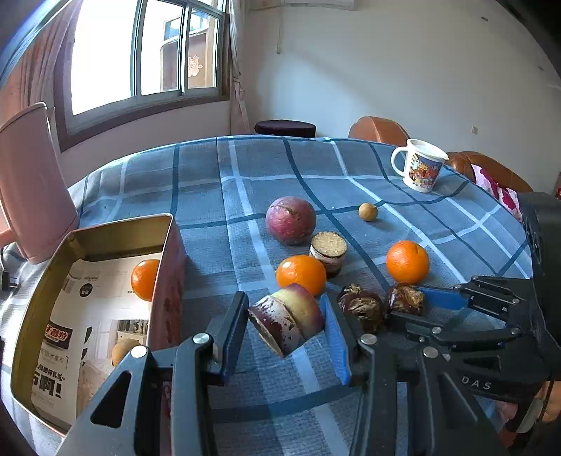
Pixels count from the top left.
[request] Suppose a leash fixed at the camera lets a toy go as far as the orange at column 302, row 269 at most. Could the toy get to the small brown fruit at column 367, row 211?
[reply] No
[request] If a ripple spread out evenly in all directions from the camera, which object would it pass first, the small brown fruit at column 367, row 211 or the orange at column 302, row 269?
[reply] The orange
